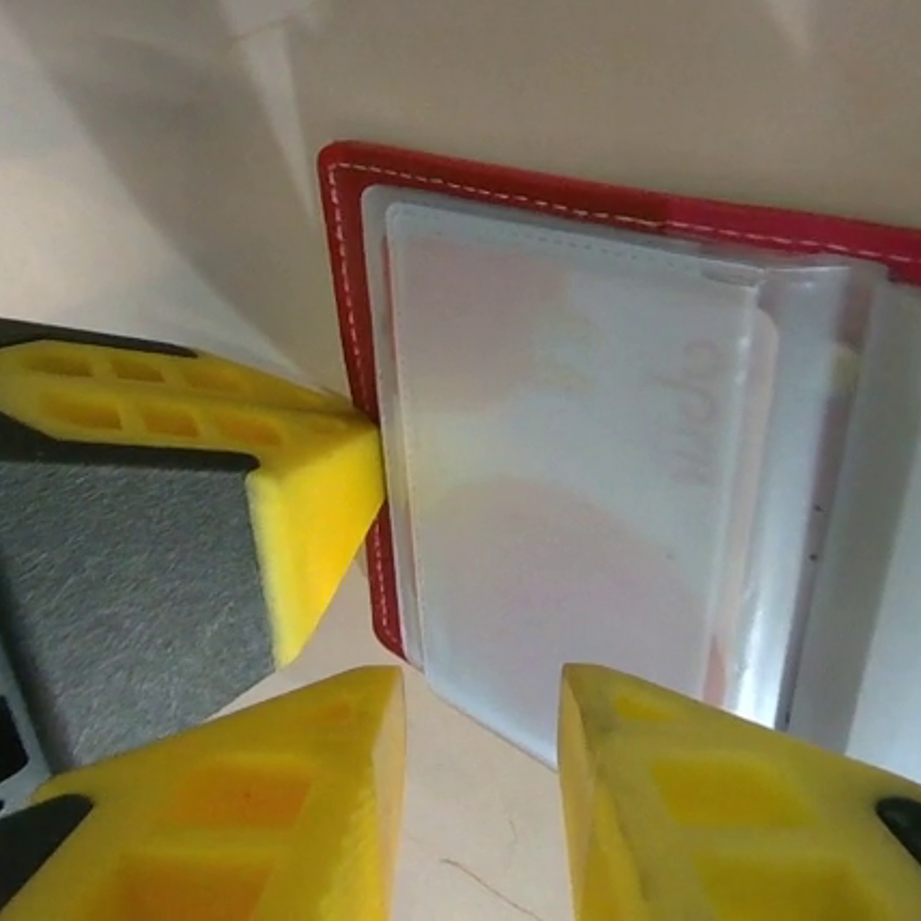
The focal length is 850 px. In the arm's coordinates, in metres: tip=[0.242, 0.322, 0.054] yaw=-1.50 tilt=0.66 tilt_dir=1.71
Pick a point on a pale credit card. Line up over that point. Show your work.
Pale credit card: at (627, 448)
Going straight down, the gripper lands at: (632, 553)
Gap right in the picture ≈ -0.003 m
Gap up in the picture ≈ 0.016 m
Picture right, in the arm's axes = (cos(yaw), sin(yaw)) = (cos(-1.50), sin(-1.50)) = (0.071, -0.997)
Picture up, in the arm's axes = (-sin(yaw), cos(yaw)) = (0.997, 0.071)
Move = gap right × picture right + gap up × picture up = -0.003 × (0.071, -0.997) + 0.016 × (0.997, 0.071) = (0.016, 0.004) m
New position = tip + move = (0.242, 0.322) + (0.016, 0.004) = (0.258, 0.326) m
Distance to move = √(0.016² + 0.004²) = 0.016 m
Lined up already (within 0.02 m)? 0.016 < 0.02, so yes
